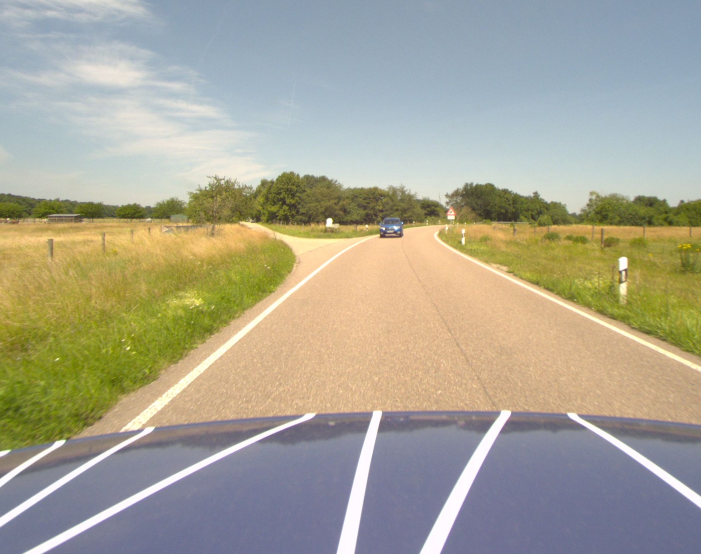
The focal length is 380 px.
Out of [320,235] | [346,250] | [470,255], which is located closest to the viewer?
[470,255]

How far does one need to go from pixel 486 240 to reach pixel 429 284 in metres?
15.0

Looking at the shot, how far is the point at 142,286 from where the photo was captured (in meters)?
8.16

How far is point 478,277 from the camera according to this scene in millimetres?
10887

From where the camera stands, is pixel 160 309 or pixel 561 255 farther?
pixel 561 255

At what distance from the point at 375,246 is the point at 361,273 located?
10.6 meters

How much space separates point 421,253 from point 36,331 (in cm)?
1388

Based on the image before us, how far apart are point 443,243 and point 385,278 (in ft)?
52.7

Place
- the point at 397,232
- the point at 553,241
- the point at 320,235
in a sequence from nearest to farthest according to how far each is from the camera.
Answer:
the point at 553,241
the point at 397,232
the point at 320,235

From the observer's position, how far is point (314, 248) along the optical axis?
22442 millimetres

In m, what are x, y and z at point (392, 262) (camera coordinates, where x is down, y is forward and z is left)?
(-0.56, 13.99, -1.58)

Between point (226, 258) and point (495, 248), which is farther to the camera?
point (495, 248)

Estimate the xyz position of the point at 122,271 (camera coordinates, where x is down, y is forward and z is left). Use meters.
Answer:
(-0.21, 11.75, 6.64)

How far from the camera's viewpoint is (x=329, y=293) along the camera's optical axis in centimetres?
886

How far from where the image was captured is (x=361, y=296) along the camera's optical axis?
8.24 meters

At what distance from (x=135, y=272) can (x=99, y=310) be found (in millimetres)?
4331

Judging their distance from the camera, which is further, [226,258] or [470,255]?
[470,255]

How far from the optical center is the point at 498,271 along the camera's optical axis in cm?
1249

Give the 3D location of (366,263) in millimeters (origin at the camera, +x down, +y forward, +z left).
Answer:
(-541, 14080, -647)

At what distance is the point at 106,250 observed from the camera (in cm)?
1692

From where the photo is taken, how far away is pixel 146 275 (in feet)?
30.4

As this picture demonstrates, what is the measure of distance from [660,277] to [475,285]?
8.10m

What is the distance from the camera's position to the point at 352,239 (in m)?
29.5
